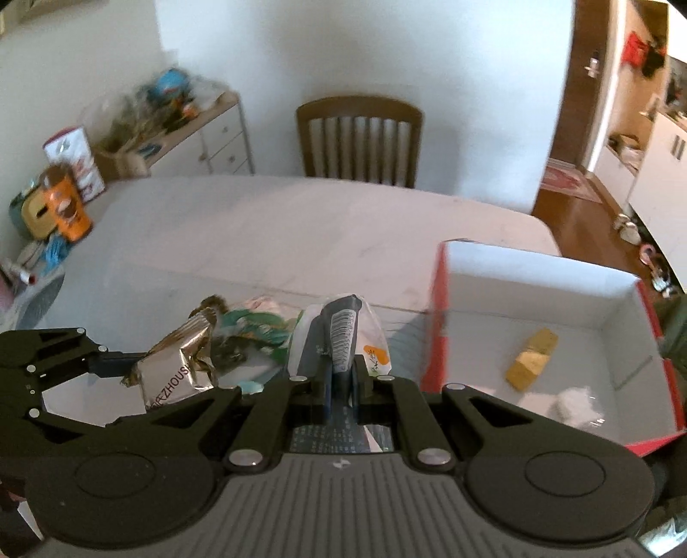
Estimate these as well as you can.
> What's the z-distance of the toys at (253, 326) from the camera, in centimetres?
35.5 cm.
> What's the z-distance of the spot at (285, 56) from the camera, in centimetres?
99.1 cm.
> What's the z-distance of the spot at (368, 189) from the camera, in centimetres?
60.5 cm.
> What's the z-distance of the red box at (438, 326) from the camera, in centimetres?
28.2 cm.
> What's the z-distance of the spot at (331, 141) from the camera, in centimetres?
113.8 cm.
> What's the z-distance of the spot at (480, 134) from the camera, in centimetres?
107.4 cm.
